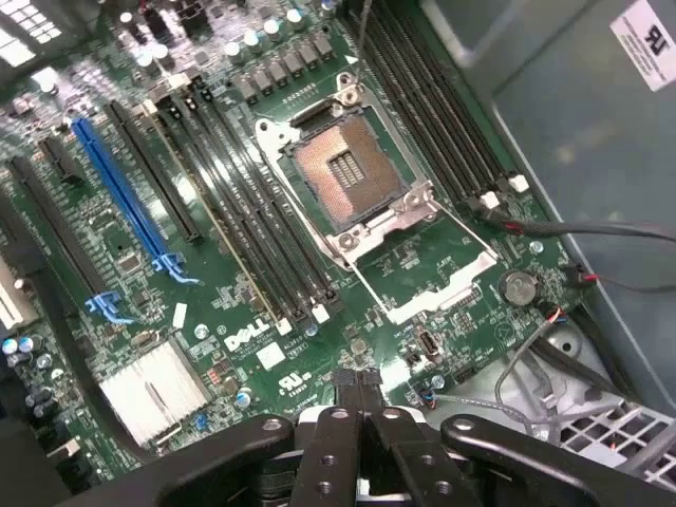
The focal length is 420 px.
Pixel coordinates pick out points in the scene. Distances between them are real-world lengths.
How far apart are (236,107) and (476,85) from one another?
0.472 feet

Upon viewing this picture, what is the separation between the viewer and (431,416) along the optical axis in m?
0.255

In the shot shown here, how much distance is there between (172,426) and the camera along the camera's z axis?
0.759 feet

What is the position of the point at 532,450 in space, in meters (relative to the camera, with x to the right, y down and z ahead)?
(0.043, 0.042, 0.090)

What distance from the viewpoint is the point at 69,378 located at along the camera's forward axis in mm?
233

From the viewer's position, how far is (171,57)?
0.787ft

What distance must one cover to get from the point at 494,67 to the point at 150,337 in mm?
244

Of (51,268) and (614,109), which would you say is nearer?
(614,109)

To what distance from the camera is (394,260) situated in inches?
9.75

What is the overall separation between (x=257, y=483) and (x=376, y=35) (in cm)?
24.5

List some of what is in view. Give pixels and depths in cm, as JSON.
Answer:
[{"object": "socket", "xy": [349, 180], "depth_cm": 24.5}]

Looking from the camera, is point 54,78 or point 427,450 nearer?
point 427,450

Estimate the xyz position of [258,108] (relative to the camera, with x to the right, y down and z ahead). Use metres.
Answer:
(-0.046, -0.088, 0.243)

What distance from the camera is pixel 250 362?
24.0 centimetres

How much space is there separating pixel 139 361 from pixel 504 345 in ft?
0.693

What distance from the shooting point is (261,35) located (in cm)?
24.4

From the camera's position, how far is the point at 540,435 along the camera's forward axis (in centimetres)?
26.0

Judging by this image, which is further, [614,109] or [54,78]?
[54,78]
